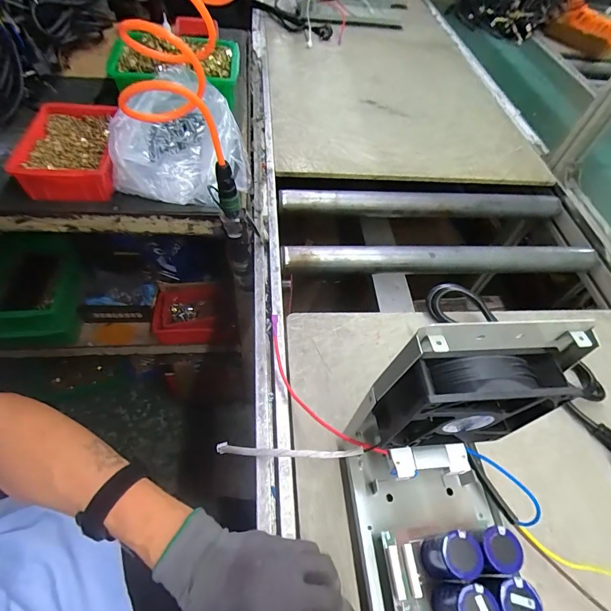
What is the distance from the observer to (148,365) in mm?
1153

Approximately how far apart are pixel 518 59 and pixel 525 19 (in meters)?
0.27

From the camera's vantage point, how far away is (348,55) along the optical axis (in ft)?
3.29

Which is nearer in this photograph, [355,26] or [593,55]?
[355,26]

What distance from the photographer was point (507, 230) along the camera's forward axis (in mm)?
954

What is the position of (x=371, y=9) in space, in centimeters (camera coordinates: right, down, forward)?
(21.5, -96.5, 121.7)

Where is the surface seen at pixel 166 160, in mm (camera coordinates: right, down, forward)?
(-231, -241, 618)

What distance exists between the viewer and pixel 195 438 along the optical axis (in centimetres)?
114.5

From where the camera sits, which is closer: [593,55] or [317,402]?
[317,402]

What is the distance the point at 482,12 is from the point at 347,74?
789mm

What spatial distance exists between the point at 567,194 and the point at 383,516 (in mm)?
770

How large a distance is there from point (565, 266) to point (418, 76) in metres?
0.57

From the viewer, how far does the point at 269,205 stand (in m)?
0.67

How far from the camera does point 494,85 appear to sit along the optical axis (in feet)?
3.52

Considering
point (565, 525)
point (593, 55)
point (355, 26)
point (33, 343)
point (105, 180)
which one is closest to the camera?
point (565, 525)

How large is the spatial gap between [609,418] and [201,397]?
0.99 meters

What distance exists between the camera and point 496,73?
112.1 cm

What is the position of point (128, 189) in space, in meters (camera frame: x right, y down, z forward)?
(-0.288, -0.188, 0.602)

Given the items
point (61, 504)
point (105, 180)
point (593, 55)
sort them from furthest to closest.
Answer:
point (593, 55) > point (105, 180) > point (61, 504)

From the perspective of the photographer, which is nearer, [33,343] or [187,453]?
[33,343]

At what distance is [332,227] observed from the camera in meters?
0.83

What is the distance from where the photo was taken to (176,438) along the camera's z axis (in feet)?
3.75

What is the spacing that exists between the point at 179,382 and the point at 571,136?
1199mm
